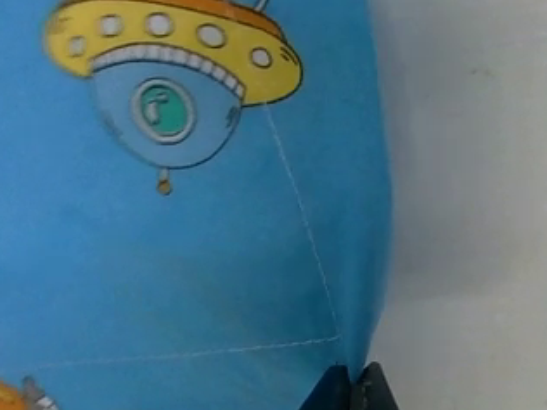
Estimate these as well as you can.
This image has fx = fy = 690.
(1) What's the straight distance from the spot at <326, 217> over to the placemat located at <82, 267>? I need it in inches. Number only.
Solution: 2.4
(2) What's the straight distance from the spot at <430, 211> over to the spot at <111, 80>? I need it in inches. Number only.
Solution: 2.8
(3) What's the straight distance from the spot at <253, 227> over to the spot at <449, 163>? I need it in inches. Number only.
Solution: 1.8
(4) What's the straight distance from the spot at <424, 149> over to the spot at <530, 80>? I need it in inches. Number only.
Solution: 1.0
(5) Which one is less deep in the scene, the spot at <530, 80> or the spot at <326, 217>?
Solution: spot at <530, 80>
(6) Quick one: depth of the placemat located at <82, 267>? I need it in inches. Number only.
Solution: 6.8
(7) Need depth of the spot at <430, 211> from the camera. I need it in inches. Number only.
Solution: 5.8
